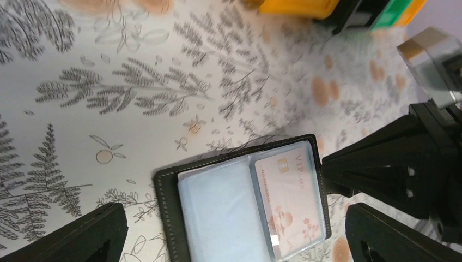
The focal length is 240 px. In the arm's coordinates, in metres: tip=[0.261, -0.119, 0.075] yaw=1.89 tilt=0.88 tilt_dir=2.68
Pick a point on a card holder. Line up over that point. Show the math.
Card holder: at (165, 177)
Spot straight below the gripper: (162, 197)
Error right in the image ≈ 0.001 m
Error up in the image ≈ 0.012 m
Image right, in the arm's axes = (cos(yaw), sin(yaw)) = (cos(1.89), sin(1.89)) = (-0.314, 0.949)
Image up, in the arm's axes = (-sin(yaw), cos(yaw)) = (-0.949, -0.314)
Move = error right × image right + error up × image up = 0.001 × (-0.314, 0.949) + 0.012 × (-0.949, -0.314) = (-0.012, -0.003) m
New position = tip + move = (0.261, -0.119) + (-0.012, -0.003) = (0.249, -0.122) m
Length of the move = √((-0.012)² + (-0.003)²) = 0.012 m
Lined up before the move (within 0.02 m)? 0.012 < 0.02, so yes
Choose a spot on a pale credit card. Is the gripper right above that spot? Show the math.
Pale credit card: at (284, 173)
Spot straight below the gripper: (162, 197)
Error right in the image ≈ 0.104 m
Error up in the image ≈ 0.012 m
Image right, in the arm's axes = (cos(yaw), sin(yaw)) = (cos(1.89), sin(1.89)) = (-0.314, 0.949)
Image up, in the arm's axes = (-sin(yaw), cos(yaw)) = (-0.949, -0.314)
Move = error right × image right + error up × image up = 0.104 × (-0.314, 0.949) + 0.012 × (-0.949, -0.314) = (-0.044, 0.095) m
New position = tip + move = (0.261, -0.119) + (-0.044, 0.095) = (0.217, -0.024) m
Length of the move = √((-0.044)² + 0.095²) = 0.105 m
Lined up (within 0.02 m)? 0.105 ≥ 0.02, so no
